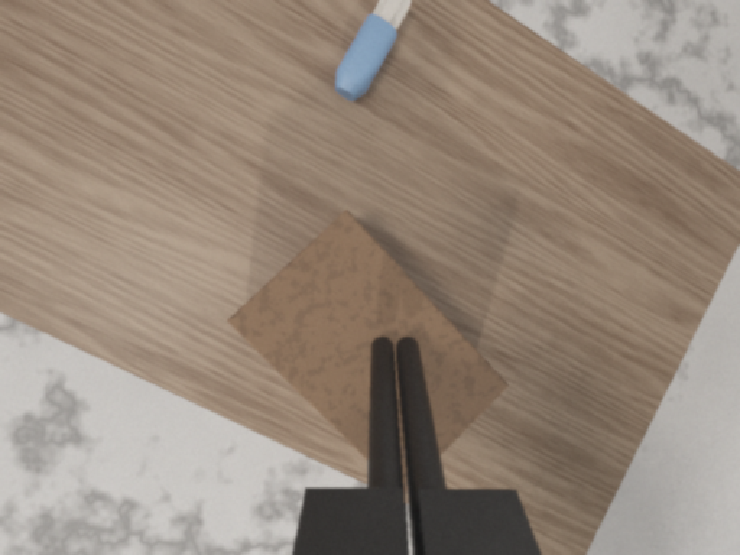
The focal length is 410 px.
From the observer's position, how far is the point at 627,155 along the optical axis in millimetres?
200

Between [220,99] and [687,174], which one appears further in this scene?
[687,174]

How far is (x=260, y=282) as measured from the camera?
0.177 metres

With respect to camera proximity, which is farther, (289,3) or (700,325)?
(700,325)

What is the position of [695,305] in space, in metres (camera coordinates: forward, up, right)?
(0.207, -0.014, 0.165)

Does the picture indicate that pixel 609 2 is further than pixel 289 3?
Yes

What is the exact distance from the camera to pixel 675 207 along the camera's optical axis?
20.4 centimetres

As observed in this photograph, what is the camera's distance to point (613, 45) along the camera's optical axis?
198 mm

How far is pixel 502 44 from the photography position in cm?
19.0

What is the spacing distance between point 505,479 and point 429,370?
8.7cm

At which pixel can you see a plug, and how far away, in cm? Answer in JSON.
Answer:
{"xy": [370, 48], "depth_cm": 16.9}

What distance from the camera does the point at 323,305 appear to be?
0.144m

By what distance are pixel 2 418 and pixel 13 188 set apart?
0.305 ft

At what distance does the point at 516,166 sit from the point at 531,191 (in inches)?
0.53

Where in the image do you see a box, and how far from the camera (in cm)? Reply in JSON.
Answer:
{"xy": [340, 324], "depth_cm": 14.5}

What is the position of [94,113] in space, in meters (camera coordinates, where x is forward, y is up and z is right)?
(0.167, 0.067, -0.113)

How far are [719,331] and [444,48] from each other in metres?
0.198

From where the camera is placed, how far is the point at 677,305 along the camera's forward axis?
205mm

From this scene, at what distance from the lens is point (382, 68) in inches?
7.18
